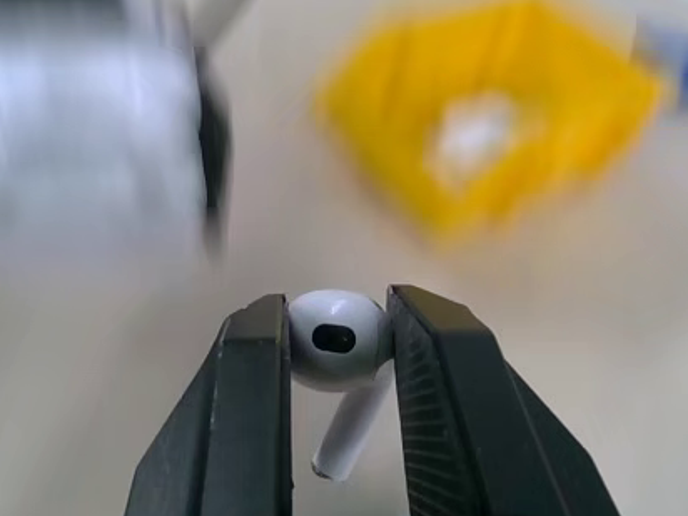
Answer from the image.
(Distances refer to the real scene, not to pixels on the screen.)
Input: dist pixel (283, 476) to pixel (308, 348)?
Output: 3.6 cm
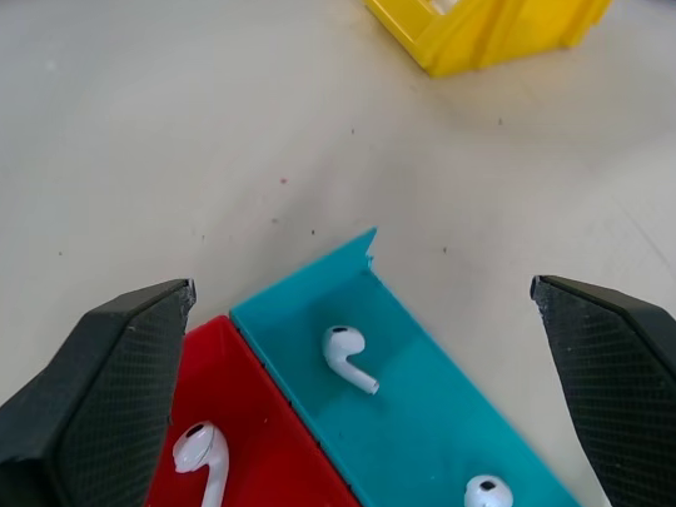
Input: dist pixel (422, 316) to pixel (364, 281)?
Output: 3.3 cm
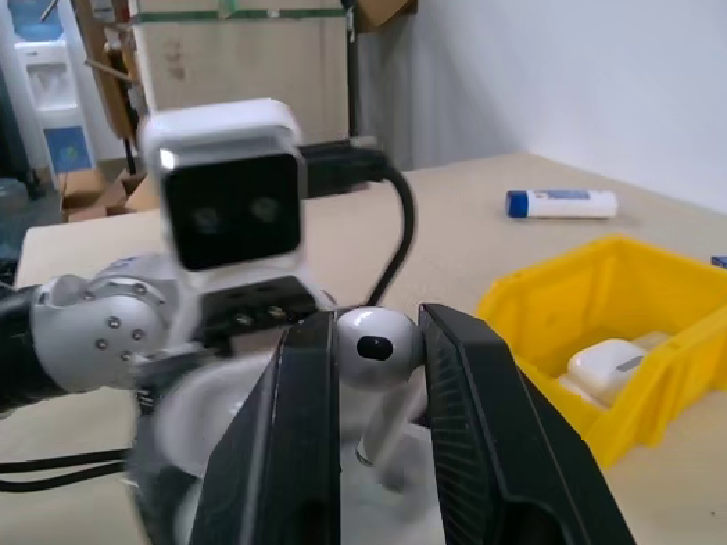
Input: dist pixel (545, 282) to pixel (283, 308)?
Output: 27.3 cm
